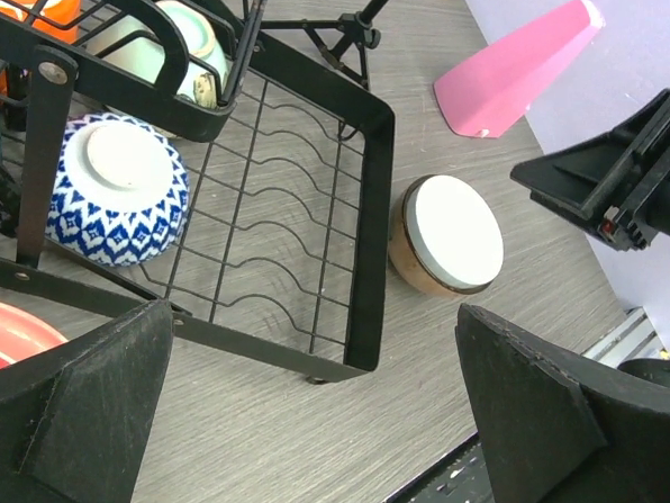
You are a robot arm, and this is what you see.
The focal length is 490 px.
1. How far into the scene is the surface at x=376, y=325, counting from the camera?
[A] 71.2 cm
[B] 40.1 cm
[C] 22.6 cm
B
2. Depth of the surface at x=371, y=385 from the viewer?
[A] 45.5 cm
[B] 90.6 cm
A
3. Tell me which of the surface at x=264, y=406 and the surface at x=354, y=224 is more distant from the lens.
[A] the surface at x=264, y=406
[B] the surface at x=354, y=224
B
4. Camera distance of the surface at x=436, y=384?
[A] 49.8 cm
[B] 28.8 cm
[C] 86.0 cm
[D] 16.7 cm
A
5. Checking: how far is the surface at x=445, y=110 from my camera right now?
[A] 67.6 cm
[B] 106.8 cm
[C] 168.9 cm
A
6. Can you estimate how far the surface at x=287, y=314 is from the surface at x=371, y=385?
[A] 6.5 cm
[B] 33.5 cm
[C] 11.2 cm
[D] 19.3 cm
C
